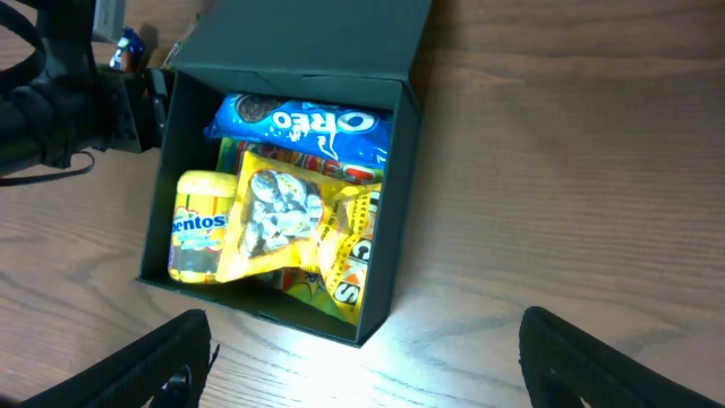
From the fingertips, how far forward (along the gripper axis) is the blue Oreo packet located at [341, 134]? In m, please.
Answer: 0.218 m.
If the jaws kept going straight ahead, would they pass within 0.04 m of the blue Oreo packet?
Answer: Yes.
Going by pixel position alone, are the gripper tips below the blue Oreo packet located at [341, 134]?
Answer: Yes.
